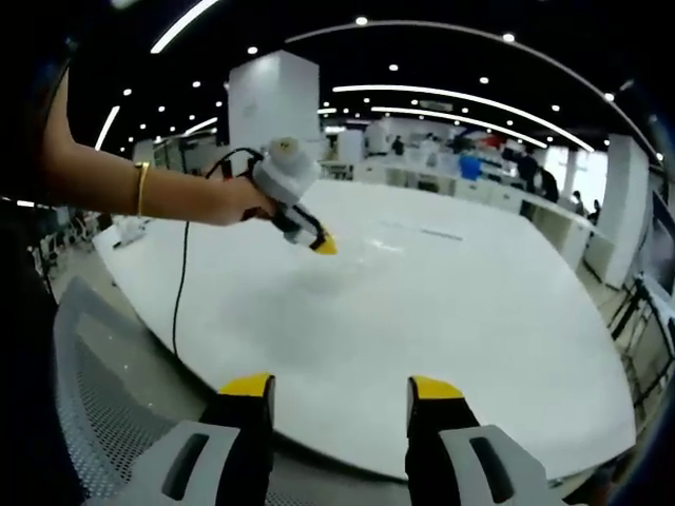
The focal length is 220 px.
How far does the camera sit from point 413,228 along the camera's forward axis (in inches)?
24.19

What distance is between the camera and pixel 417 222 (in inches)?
25.76

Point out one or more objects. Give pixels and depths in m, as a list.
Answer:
- table (476, 348): 0.252 m
- bag (378, 249): 0.497 m

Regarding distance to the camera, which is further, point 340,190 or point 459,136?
point 459,136

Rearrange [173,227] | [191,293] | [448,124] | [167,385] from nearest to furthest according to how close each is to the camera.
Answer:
[167,385], [191,293], [173,227], [448,124]

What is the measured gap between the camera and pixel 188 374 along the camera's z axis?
219mm

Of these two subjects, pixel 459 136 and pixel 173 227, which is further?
pixel 459 136

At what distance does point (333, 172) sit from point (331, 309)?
110.10 inches

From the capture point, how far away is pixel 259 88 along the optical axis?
202.8 centimetres

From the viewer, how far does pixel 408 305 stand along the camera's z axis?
0.335 m

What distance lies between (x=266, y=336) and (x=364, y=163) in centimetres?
251.6

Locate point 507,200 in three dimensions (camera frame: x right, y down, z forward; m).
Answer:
(1.855, -0.752, 1.842)

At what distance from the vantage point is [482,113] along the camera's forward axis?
3747 mm

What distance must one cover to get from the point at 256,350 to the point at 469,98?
21.200 ft

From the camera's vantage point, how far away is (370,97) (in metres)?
4.067

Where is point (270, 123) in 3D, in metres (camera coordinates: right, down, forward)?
(-0.855, -1.846, 2.301)

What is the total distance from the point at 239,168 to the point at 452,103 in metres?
5.101

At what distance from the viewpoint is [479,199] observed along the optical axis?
1994 millimetres
